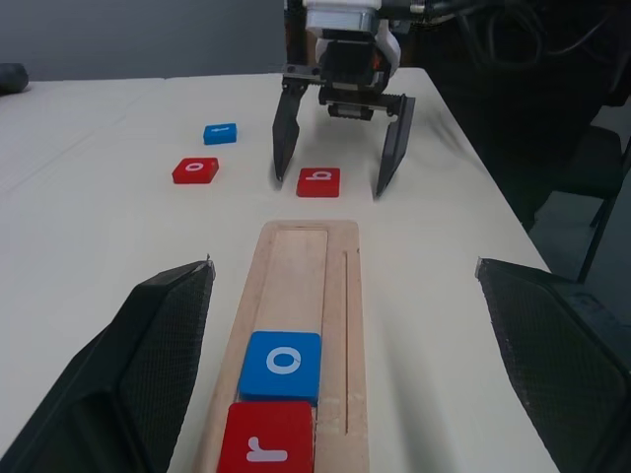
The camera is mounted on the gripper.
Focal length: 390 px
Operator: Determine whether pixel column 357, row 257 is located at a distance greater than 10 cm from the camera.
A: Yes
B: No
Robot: A: Yes
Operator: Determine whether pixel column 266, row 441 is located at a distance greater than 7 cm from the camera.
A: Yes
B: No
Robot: A: Yes
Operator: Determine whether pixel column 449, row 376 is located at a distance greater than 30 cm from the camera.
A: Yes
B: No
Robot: B: No
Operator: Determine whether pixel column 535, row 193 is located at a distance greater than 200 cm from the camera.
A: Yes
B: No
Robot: B: No
